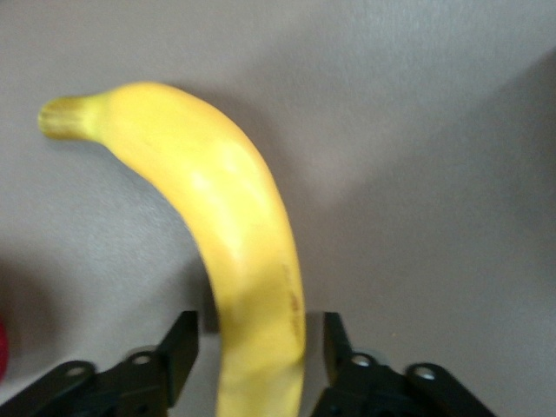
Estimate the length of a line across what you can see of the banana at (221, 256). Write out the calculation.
Real size ≈ 13.7 cm
Edge pixels: (116, 88), (302, 386)
Size in pixels = √((302 − 116)² + (386 − 88)²) = 351 px
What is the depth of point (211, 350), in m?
0.17
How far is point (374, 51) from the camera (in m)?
0.14
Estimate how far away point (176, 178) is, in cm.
11.7
